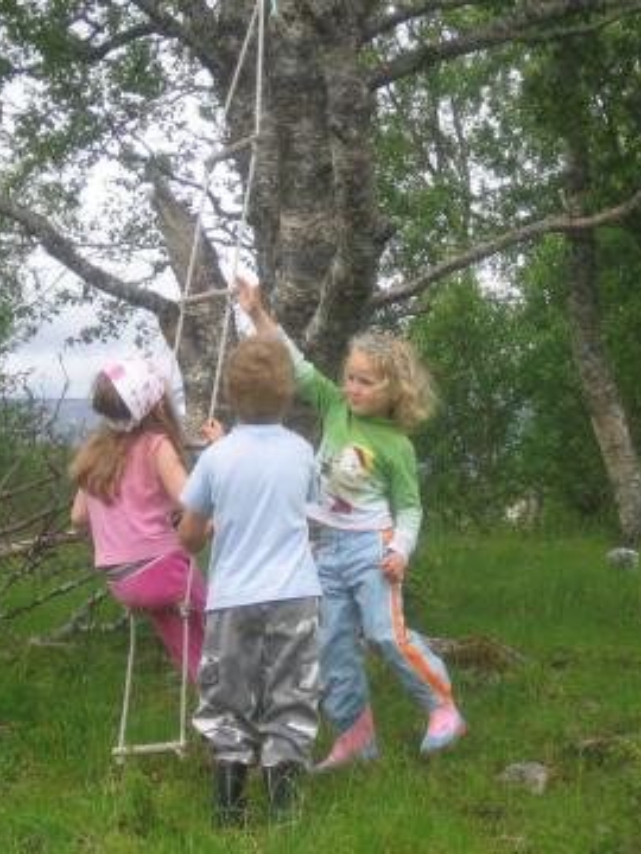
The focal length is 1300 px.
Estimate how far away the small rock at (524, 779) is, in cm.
575.2
